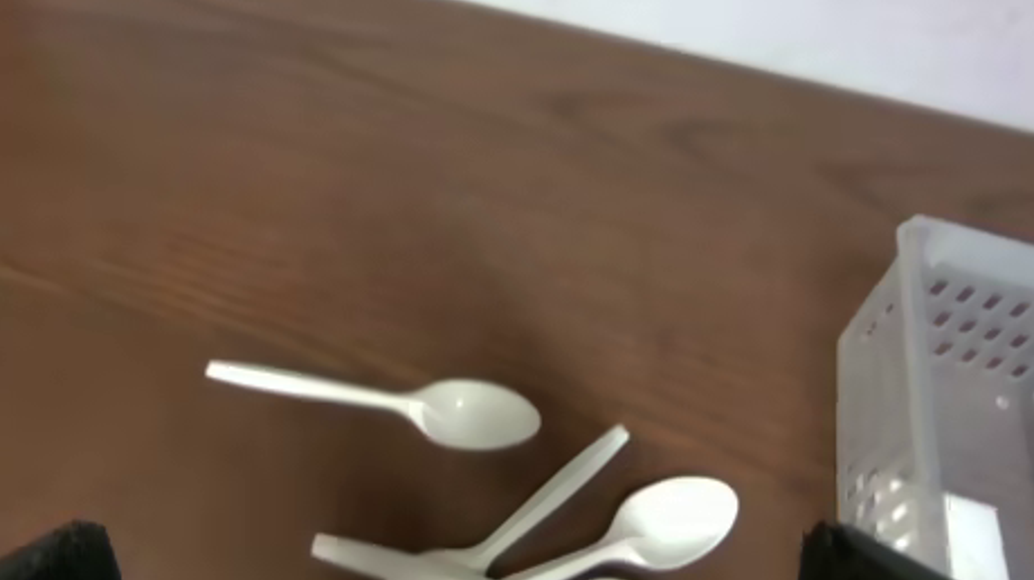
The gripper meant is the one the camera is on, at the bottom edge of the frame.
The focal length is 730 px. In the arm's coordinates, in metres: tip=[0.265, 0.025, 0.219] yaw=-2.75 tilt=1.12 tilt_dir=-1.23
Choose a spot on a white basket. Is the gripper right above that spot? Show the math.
White basket: pixel (1019, 417)
Where the gripper would land: below the picture
Offset right in the picture ≈ 0.335 m
Offset up in the picture ≈ 0.164 m
Picture right, in the arm's axes = (cos(yaw), sin(yaw)) = (cos(-2.75), sin(-2.75)) = (-0.924, -0.382)
Picture up, in the arm's axes = (-sin(yaw), cos(yaw)) = (0.382, -0.924)
Move = offset right × picture right + offset up × picture up = 0.335 × (-0.924, -0.382) + 0.164 × (0.382, -0.924) = (-0.247, -0.280) m
New position = tip + move = (0.265, 0.025) + (-0.247, -0.280) = (0.018, -0.255) m
Length of the move = √((-0.247)² + (-0.280)²) = 0.373 m
Lined up (within 0.02 m)? 0.373 ≥ 0.02, so no
